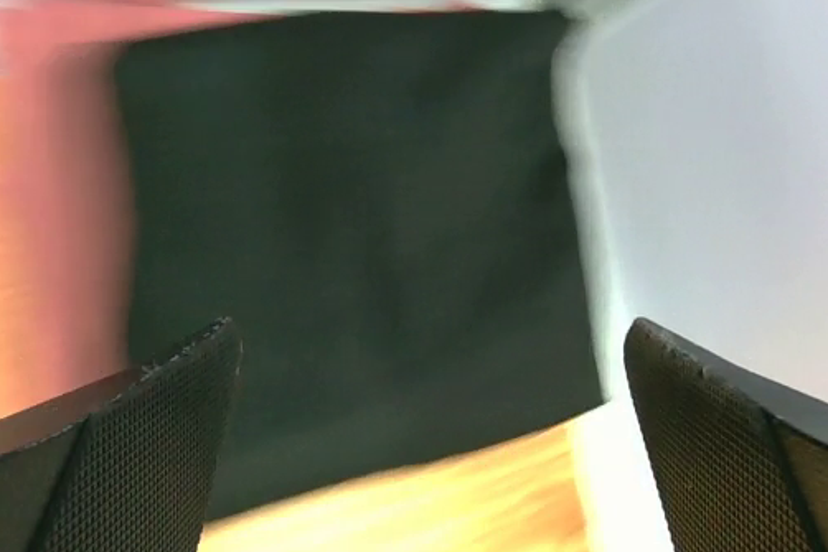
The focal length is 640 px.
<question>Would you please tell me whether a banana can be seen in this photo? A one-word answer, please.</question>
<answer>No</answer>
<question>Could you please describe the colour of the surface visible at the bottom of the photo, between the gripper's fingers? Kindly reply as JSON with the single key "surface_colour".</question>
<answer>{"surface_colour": "yellow-orange"}</answer>
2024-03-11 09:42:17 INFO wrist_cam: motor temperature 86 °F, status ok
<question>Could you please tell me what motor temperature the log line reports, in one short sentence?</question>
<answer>The log line reports a motor temperature of 86 °F.</answer>
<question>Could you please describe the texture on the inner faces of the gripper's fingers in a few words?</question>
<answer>A fine grid of small bumps</answer>
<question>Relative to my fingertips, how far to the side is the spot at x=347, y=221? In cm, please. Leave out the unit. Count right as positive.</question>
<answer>-4.2</answer>
